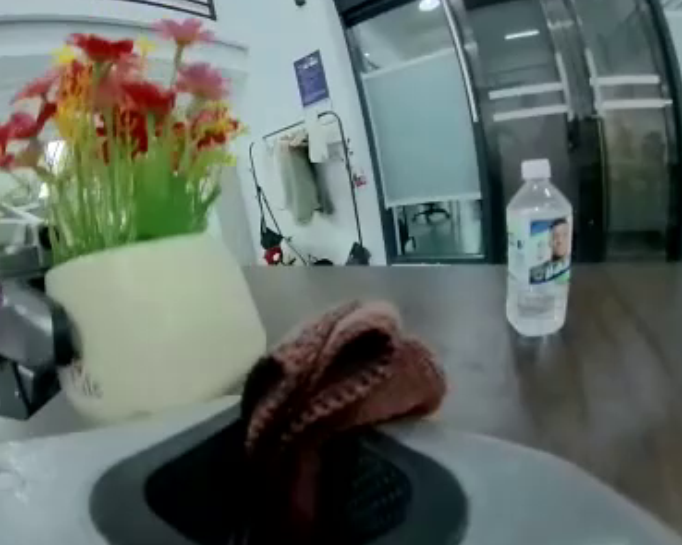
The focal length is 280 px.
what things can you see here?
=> there's a pot of flowers, a crumpled cloth, a clear bottle, a table, a clothes rack and some glass doors.
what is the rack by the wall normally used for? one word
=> hanging
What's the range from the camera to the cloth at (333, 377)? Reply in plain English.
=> The depth of the cloth at (333, 377) is 8.5 cm.
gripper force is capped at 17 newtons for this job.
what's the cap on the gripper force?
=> the gripper force is capped at 17 newtons.
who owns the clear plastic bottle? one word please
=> unknown
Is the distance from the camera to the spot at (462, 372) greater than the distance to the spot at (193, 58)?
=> no
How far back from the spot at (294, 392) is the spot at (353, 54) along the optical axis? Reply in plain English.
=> The depth offset of the spot at (353, 54) relative to the spot at (294, 392) is 216.9 cm.
